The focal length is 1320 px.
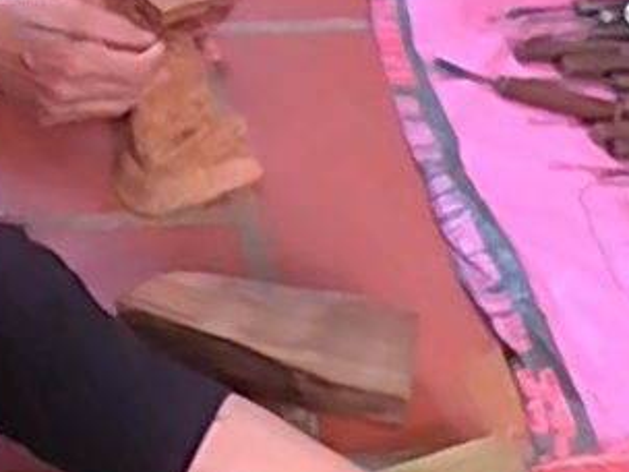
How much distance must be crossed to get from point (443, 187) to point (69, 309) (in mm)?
404

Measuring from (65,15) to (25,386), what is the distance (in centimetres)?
22.2

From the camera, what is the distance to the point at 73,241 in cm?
99.5

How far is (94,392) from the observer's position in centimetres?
75.6

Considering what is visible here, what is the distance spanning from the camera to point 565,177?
1.087 metres

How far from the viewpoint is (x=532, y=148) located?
111.2cm

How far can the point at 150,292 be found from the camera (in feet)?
2.780

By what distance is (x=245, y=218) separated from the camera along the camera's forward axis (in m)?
1.029

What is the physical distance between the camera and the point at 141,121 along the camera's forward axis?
0.984 metres

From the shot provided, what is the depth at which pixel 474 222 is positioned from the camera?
102.5 cm

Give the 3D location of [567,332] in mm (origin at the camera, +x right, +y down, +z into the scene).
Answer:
(177, 67, 954)

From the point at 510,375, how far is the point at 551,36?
17.10 inches

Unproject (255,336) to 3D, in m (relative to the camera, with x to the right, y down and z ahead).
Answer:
(-0.039, 0.065, 0.864)

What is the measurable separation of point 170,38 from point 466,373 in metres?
0.313

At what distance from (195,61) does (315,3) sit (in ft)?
0.825

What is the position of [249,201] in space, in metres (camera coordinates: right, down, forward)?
(-0.052, -0.027, 1.033)

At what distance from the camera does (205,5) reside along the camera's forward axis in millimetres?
937
